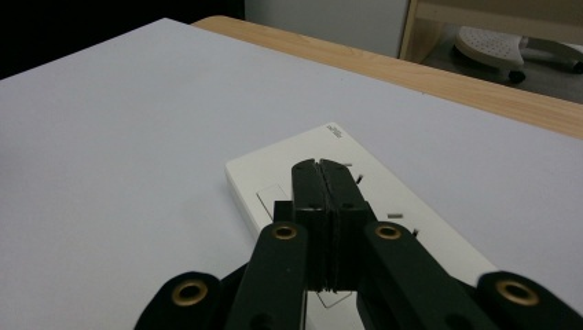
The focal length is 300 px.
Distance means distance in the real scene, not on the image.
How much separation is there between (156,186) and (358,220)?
0.582ft

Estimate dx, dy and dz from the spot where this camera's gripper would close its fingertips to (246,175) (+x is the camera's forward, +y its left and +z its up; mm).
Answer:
(69, 36, 0)

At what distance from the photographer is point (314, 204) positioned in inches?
3.06

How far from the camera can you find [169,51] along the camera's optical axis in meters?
0.38

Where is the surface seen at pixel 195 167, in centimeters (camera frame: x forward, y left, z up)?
(22.4, 7.1, -0.2)

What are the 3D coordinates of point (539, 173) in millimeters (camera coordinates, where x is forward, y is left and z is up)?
(202, -169, -6)

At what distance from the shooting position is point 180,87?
313 millimetres

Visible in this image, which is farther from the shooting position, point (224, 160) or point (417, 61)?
point (417, 61)

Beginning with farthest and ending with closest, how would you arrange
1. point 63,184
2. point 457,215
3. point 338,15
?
point 338,15, point 63,184, point 457,215

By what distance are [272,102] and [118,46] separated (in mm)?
268

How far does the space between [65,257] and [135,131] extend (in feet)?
0.40

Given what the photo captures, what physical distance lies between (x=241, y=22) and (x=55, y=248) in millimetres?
433

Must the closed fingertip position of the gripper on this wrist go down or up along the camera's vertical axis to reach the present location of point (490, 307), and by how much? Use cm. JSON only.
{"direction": "down", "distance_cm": 2.0}

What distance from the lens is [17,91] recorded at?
324 millimetres

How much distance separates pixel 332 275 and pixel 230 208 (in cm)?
12.6

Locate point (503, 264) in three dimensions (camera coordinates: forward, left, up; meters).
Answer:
(0.158, -0.114, -0.053)

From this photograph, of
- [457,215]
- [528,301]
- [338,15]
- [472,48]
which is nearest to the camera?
[528,301]

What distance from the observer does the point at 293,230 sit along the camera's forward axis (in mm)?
71

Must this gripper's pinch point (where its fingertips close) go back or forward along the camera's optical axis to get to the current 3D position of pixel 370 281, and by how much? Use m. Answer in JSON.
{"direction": "back", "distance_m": 0.043}

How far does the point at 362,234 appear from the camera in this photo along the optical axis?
0.07 metres

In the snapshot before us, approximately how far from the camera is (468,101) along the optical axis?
0.30 meters

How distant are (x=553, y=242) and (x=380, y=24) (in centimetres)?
135.1

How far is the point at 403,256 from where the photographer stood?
0.200 feet

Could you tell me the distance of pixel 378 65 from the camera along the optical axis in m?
0.36

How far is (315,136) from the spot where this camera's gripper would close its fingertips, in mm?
95

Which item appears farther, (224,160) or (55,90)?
(55,90)
